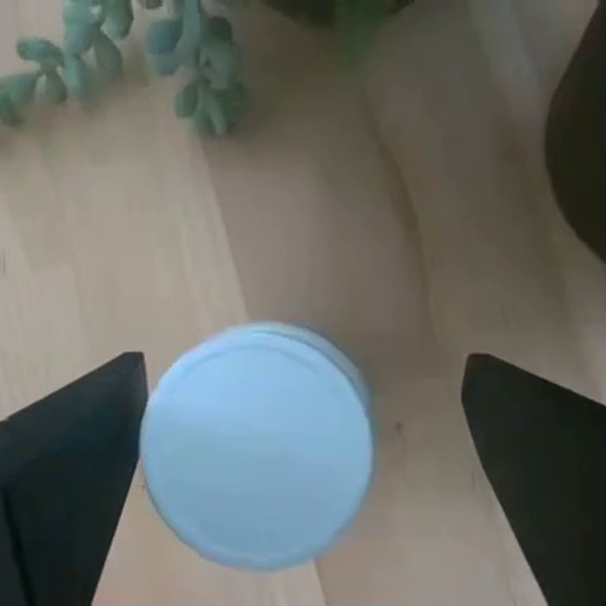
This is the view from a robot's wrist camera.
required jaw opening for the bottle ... 30 mm
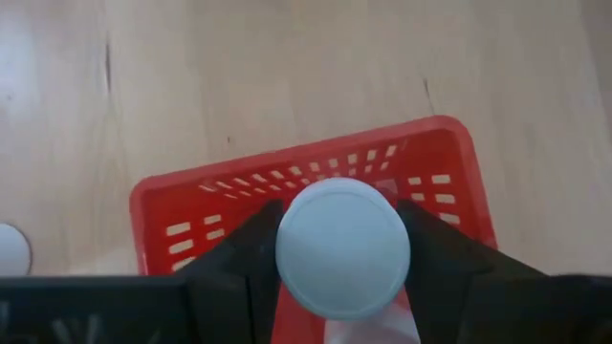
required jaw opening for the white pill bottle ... 30 mm
